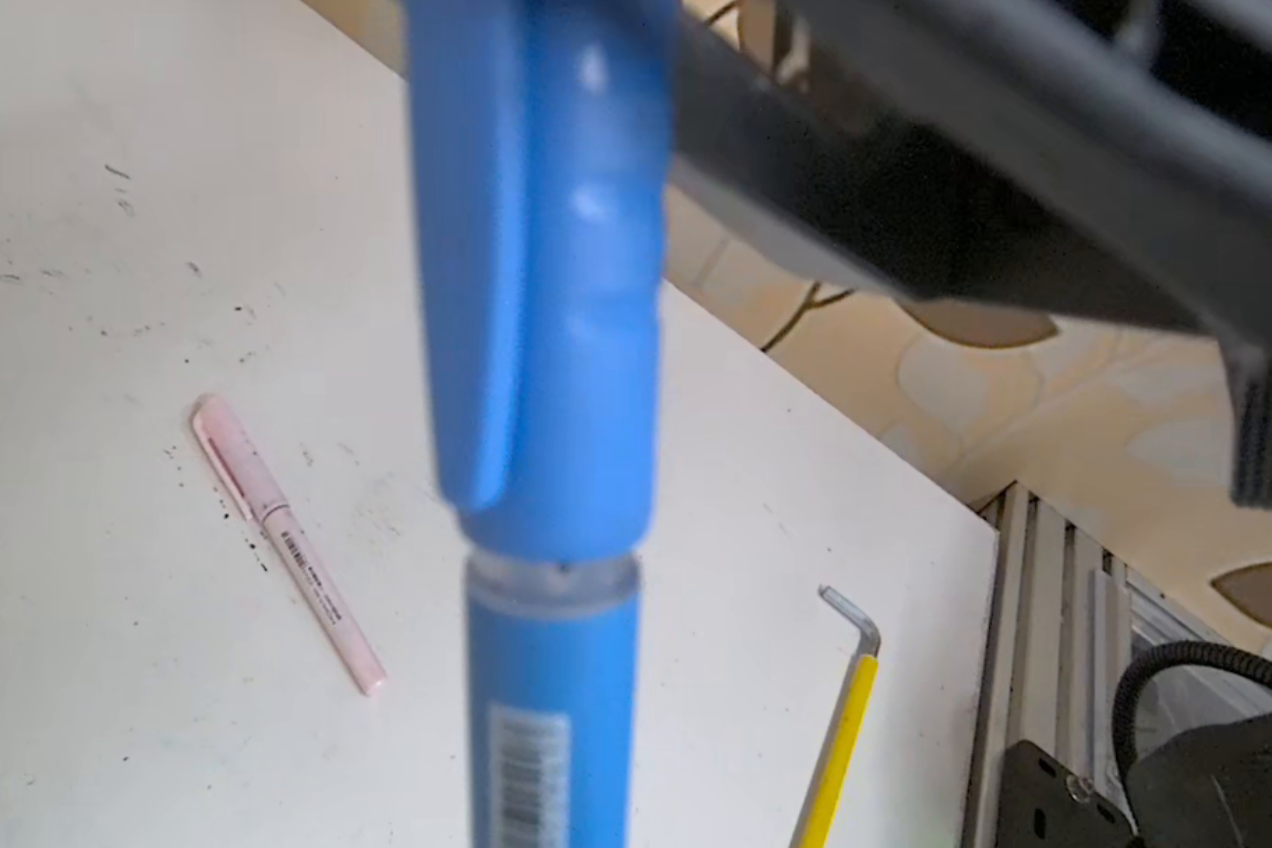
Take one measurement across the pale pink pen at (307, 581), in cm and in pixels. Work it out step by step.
Real size ≈ 13.5 cm
Opposite edges: (199, 401), (374, 692)
Apparent size = √((374 - 199)² + (692 - 401)²) = 340 px
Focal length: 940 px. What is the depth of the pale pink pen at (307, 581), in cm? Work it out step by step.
Depth = focal length × real size / apparent size = 940 × 13.5 / 340 = 37.3 cm
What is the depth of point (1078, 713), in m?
0.518
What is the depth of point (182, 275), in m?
0.440
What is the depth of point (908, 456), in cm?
66.9
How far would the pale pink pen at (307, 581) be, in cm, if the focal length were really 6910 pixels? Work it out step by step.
Depth = focal length × real size / apparent size = 6910 × 13.5 / 340 = 274.4 cm
